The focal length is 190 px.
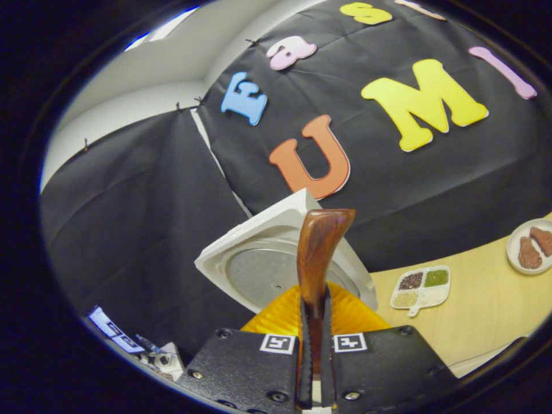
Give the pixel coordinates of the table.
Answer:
(490, 310)

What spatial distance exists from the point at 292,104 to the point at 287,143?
0.187m

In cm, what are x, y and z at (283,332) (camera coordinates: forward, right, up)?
(7.1, 0.0, -6.9)

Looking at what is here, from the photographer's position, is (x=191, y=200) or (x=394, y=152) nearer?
(x=394, y=152)

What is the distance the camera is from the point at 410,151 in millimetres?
427

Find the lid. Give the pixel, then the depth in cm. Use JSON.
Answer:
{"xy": [273, 271], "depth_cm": 22.9}

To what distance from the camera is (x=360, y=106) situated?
478mm

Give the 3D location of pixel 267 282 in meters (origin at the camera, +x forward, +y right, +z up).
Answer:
(0.246, -0.017, -0.121)

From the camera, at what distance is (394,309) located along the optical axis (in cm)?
33.2

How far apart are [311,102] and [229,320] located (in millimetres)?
1175

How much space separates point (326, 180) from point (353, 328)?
1.978 ft

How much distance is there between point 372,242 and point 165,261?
97.0 cm

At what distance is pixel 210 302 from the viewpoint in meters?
0.777

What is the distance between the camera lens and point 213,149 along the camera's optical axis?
905 mm

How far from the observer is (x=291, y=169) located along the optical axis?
27.70 inches

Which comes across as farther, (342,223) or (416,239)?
(416,239)

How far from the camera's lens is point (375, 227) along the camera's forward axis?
0.545 meters

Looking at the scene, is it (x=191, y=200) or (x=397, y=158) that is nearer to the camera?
(x=397, y=158)

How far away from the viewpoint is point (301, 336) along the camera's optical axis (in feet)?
0.221
